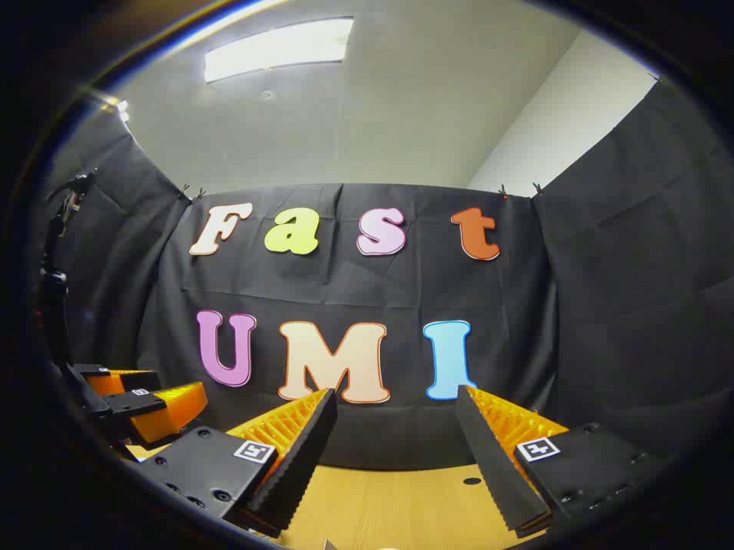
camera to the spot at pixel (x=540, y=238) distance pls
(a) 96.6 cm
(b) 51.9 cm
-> a
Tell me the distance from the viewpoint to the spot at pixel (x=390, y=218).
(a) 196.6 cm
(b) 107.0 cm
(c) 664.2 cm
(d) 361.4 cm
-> b
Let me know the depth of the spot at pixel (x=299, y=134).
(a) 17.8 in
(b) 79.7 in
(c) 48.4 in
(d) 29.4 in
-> b
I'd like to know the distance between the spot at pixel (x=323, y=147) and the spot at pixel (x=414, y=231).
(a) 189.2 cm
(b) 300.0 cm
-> a
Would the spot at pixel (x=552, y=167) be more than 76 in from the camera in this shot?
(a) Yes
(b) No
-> b
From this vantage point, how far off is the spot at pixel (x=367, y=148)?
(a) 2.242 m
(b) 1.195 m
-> a
